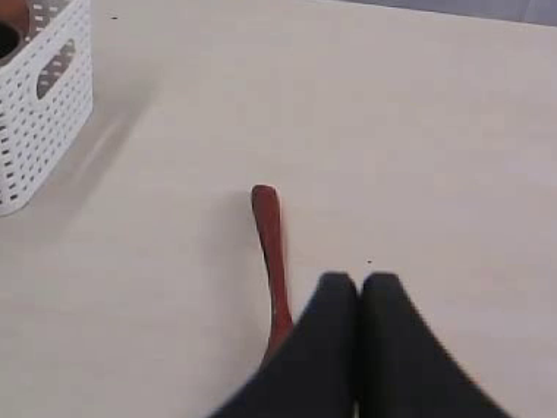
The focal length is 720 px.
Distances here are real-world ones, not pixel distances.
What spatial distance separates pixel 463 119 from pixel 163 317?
0.881 feet

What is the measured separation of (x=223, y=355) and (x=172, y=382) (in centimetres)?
2.6

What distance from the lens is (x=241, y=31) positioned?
24.04 inches

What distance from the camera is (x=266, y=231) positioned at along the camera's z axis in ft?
1.327

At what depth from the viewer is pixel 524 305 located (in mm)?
373

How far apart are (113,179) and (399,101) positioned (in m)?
0.215

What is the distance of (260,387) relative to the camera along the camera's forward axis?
0.082 meters

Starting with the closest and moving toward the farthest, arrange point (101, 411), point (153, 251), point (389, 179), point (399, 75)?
point (101, 411) → point (153, 251) → point (389, 179) → point (399, 75)

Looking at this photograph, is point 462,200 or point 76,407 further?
point 462,200

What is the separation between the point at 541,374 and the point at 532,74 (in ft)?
1.019

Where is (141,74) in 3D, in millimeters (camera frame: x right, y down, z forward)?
(-103, -102, 548)

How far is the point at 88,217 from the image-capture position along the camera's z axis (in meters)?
0.416

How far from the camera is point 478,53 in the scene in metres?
0.596

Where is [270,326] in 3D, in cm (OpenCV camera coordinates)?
(-0.4, 5.6, 35.7)

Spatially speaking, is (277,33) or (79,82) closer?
(79,82)

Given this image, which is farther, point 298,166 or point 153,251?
point 298,166

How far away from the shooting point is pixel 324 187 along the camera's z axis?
44.6 cm

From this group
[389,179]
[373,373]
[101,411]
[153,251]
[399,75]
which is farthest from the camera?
[399,75]

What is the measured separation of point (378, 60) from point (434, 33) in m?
0.079

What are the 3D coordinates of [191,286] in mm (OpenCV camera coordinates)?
(-44, 39, 377)

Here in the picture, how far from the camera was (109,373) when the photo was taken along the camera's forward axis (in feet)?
1.100

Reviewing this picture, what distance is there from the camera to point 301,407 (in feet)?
0.255

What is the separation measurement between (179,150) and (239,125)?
0.160 ft
